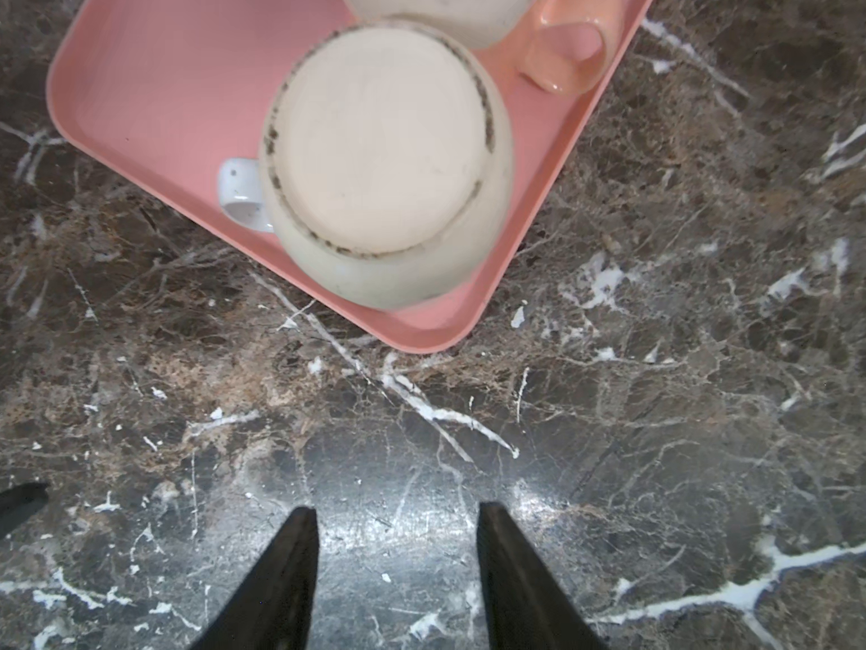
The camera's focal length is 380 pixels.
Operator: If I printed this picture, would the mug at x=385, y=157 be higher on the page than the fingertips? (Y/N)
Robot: Y.
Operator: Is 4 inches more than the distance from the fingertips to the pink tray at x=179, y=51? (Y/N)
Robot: N
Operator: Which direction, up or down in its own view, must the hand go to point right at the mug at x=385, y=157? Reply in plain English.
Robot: Move up in the image.
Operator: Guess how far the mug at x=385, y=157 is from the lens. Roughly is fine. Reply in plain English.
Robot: Looks like 4 inches.
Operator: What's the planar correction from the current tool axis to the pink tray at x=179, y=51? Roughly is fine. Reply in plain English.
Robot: Move the gripper 5 inches to the left and 4 inches up.
